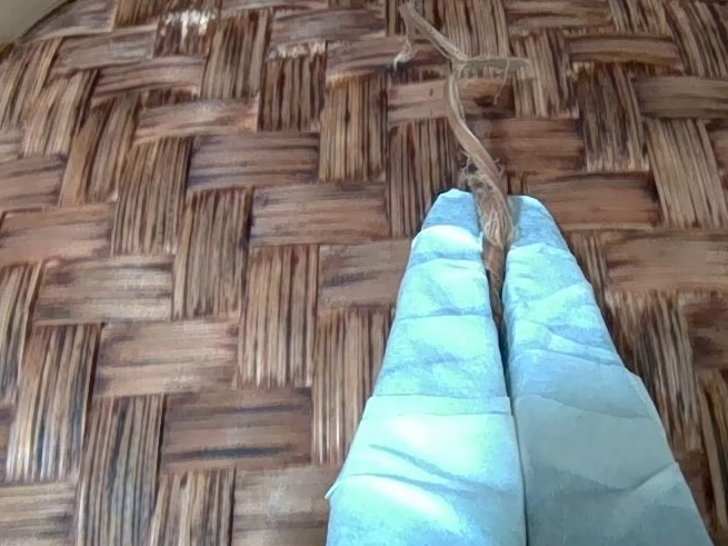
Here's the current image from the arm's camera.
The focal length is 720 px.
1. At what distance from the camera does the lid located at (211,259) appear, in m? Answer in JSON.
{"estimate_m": 0.14}
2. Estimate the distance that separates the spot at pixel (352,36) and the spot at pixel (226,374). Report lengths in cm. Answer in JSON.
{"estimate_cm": 8}
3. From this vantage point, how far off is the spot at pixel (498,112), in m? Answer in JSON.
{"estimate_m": 0.15}
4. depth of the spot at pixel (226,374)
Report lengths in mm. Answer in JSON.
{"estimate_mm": 135}
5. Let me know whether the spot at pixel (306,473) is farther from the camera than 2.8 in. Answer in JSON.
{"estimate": true}
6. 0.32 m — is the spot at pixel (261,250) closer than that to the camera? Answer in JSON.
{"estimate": true}
